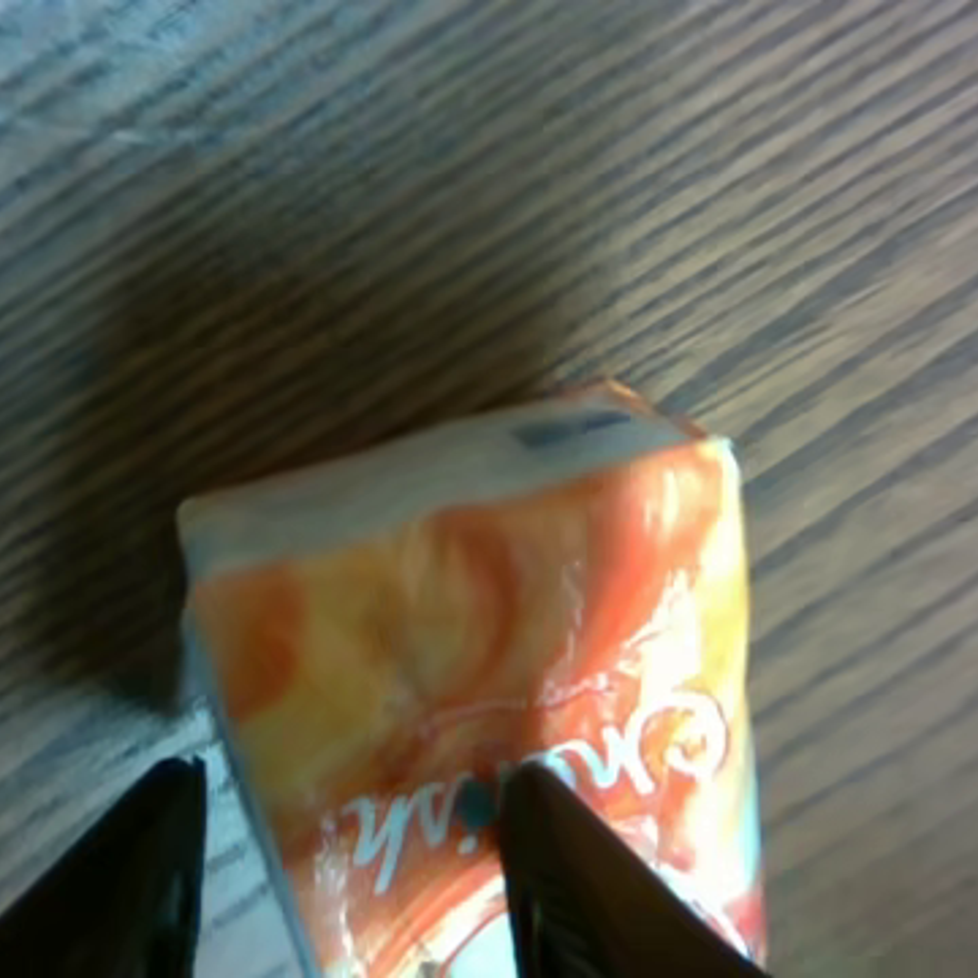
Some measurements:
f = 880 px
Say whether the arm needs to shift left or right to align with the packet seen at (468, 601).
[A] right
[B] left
A
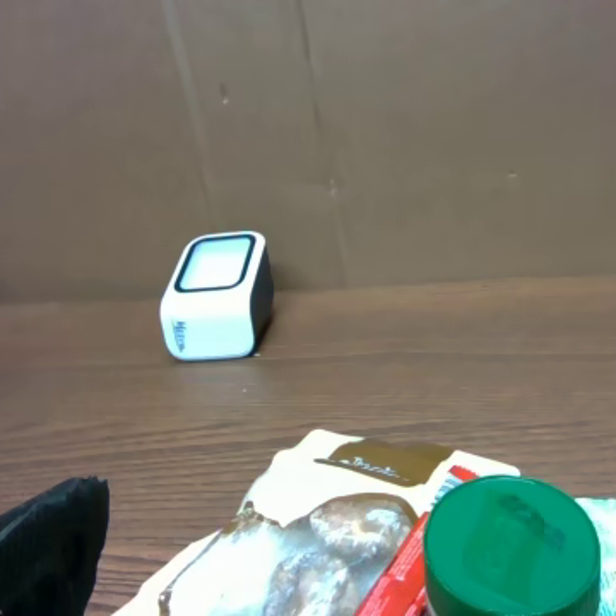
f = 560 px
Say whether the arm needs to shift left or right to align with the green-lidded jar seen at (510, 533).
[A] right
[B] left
A
